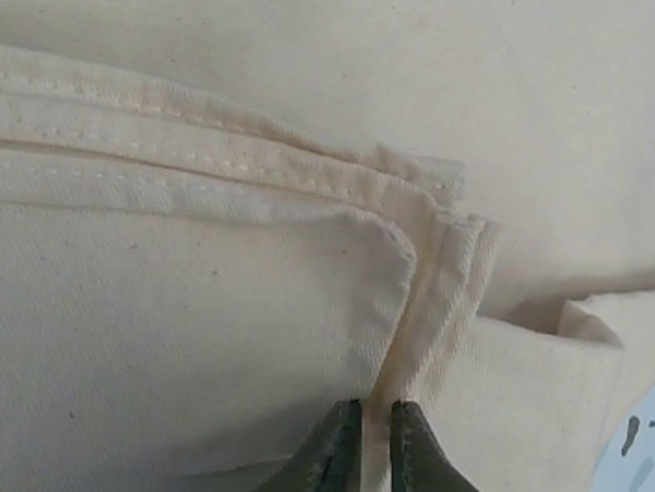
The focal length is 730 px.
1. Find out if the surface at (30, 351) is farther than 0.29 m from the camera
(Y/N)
N
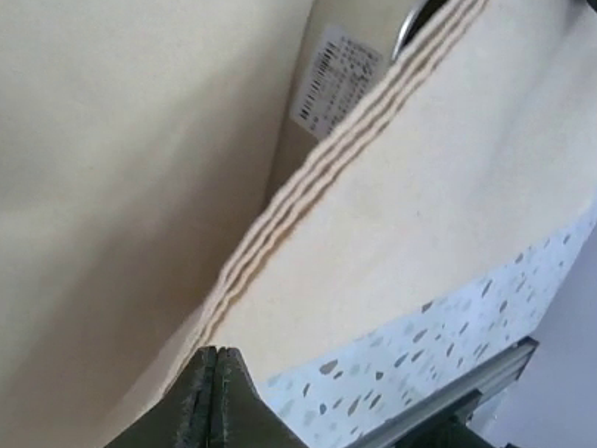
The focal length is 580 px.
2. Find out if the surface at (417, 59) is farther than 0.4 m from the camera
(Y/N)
N
